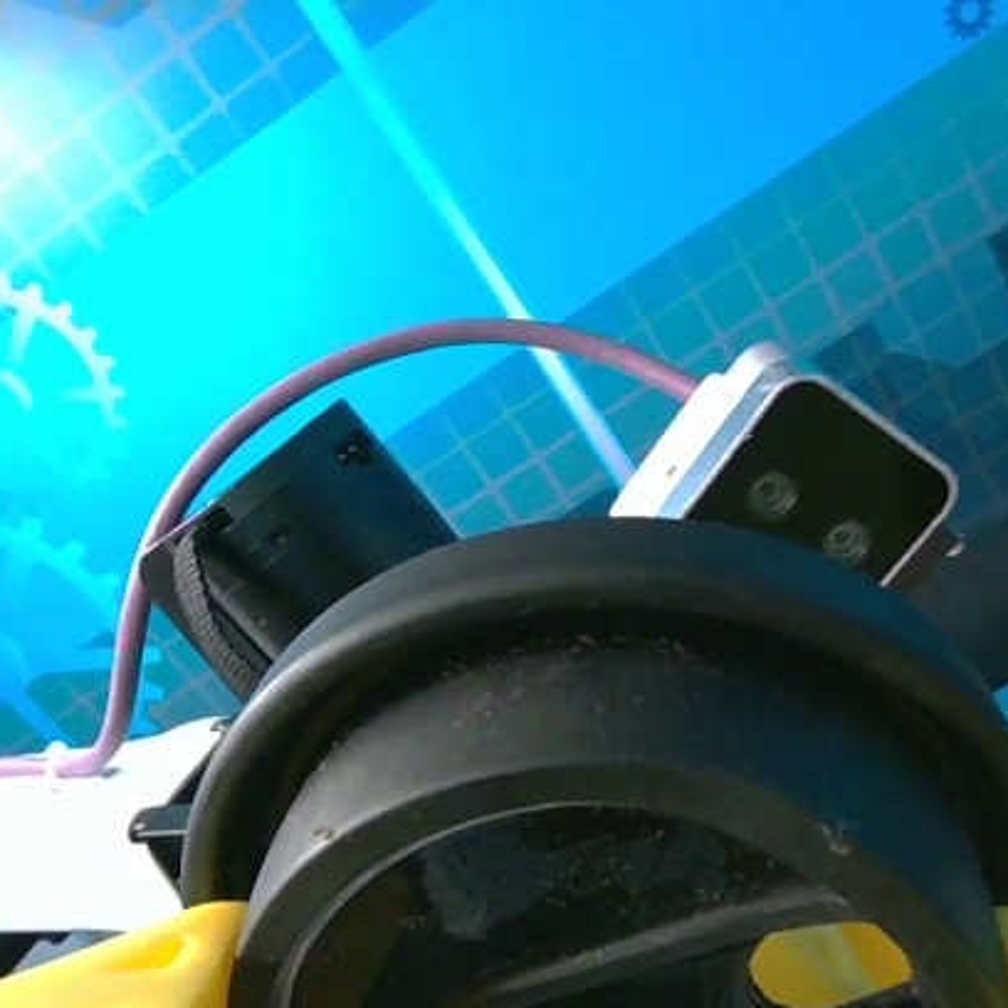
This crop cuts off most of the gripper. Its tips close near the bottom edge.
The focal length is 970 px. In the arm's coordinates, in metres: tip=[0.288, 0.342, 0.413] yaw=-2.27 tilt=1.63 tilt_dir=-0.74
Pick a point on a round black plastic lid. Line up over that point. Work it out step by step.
Round black plastic lid: at (606, 742)
Spot straight below the gripper: (623, 962)
Error right in the picture ≈ 0.015 m
Error up in the picture ≈ -0.013 m (measured parallel to the ground, though from here the point appears above the landing spot)
Picture right, in the arm's axes = (cos(yaw), sin(yaw)) = (cos(-2.27), sin(-2.27)) = (-0.644, -0.765)
Picture up, in the arm's axes = (-sin(yaw), cos(yaw)) = (0.765, -0.644)
Move = error right × picture right + error up × picture up = 0.015 × (-0.644, -0.765) + (-0.013) × (0.765, -0.644) = (-0.020, -0.003) m
New position = tip + move = (0.288, 0.342) + (-0.020, -0.003) = (0.268, 0.339) m
Length of the move = √((-0.020)² + (-0.003)²) = 0.02022 m
Lined up before the move (within 0.02 m)? 0.02022 ≥ 0.02, so no
